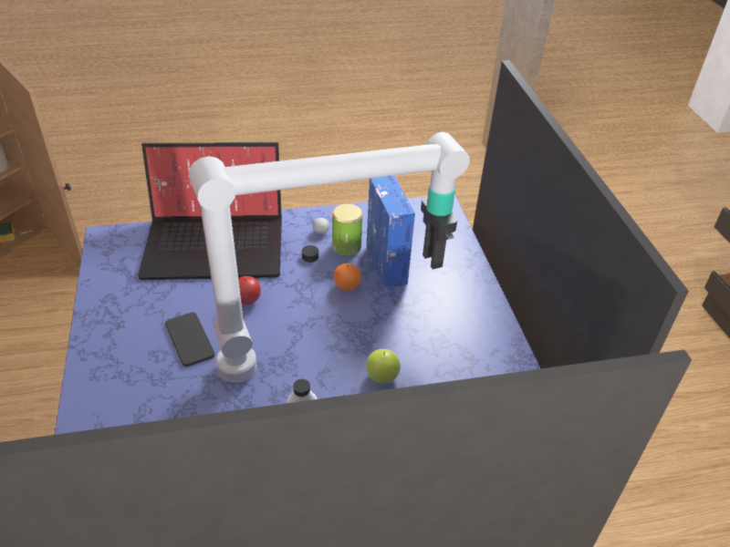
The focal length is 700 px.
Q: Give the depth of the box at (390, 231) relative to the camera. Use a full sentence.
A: The box at (390, 231) sits 1.53 metres from the camera.
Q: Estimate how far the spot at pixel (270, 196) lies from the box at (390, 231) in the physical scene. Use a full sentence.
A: The spot at pixel (270, 196) lies at a distance from the box at (390, 231) of about 0.40 metres.
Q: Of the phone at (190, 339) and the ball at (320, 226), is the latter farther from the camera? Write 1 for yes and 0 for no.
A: 1
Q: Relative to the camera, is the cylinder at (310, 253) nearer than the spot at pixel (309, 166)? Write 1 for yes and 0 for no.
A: 0
